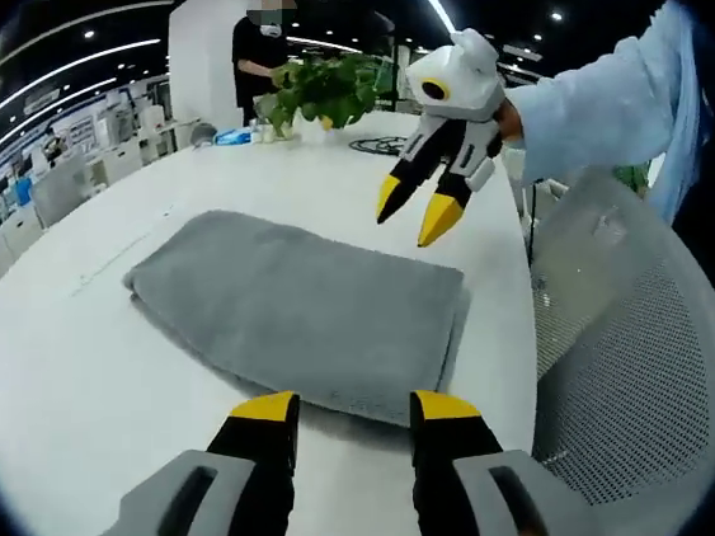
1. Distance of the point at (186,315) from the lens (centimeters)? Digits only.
21.8
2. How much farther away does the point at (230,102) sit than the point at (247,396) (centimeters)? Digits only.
237.4
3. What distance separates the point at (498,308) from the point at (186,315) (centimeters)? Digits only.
31.2
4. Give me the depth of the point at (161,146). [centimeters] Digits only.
352.7
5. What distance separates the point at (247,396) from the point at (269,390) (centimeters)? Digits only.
1.9
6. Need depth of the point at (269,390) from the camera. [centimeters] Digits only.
17.9
